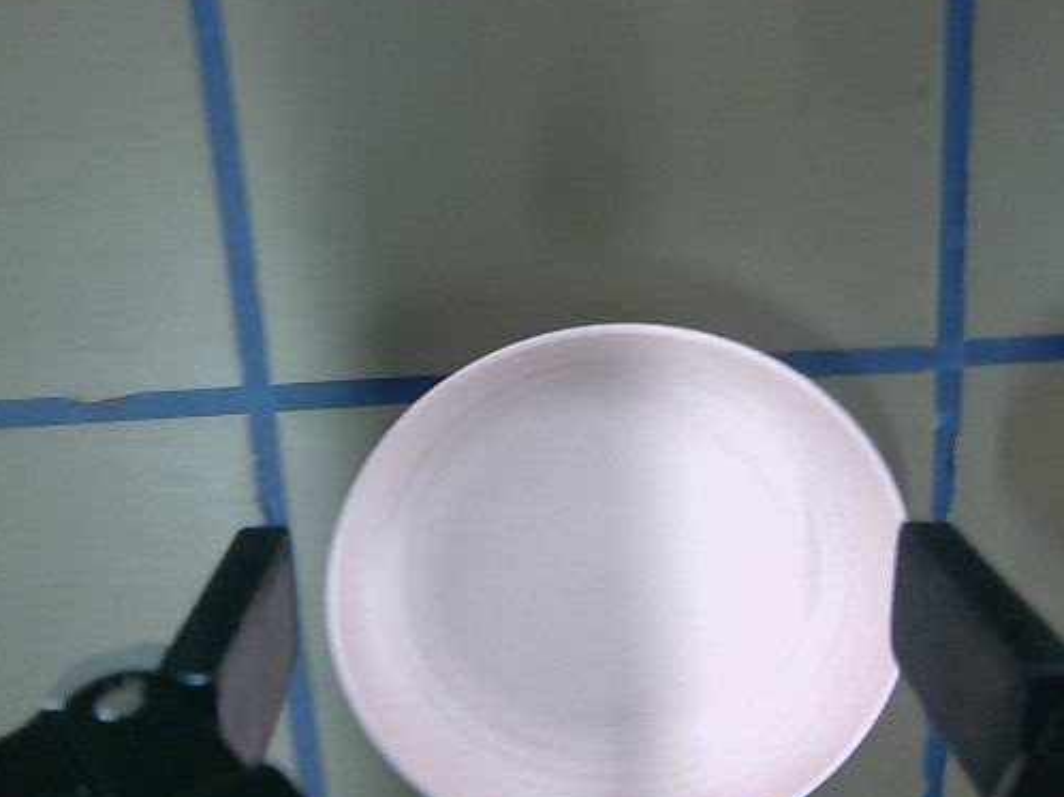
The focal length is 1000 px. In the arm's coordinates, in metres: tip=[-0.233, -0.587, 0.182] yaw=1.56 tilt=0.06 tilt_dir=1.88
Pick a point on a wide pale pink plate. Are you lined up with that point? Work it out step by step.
Wide pale pink plate: pixel (609, 586)
Going straight down, the gripper lands at: (536, 338)
Error right in the image ≈ 0.027 m
Error up in the image ≈ -0.098 m
Image right, in the arm's axes = (cos(yaw), sin(yaw)) = (cos(1.56), sin(1.56)) = (0.011, 1.000)
Image up, in the arm's axes = (-sin(yaw), cos(yaw)) = (-1.000, 0.011)
Move = error right * image right + error up * image up = 0.027 * (0.011, 1.000) + (-0.098) * (-1.000, 0.011) = (0.098, 0.026) m
New position = tip + move = (-0.233, -0.587) + (0.098, 0.026) = (-0.135, -0.561) m
Distance to move = sqrt(0.098^2 + 0.026^2) = 0.101 m
Lined up (within 0.02 m)? 0.101 >= 0.02, so no
